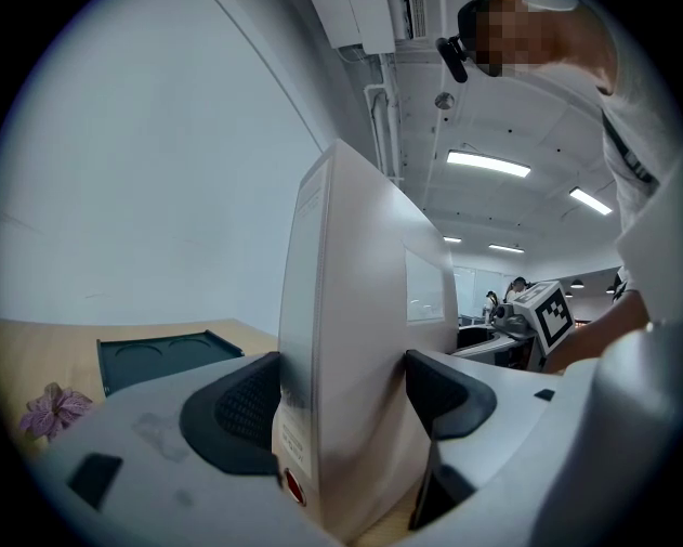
Is the distance from the camera to the point at <457, 146> greater than the distance to the point at <207, 355>? True or false? Answer: True.
Estimate how far from the lens the point at <376, 341> is. In metres, please. Tell me briefly. Answer: 0.099 m.
What is the distance between the point at <457, 146> and the point at <297, 297>, measured point to point? In metres, please. Tell me briefly. Answer: Somewhere around 3.371 m.
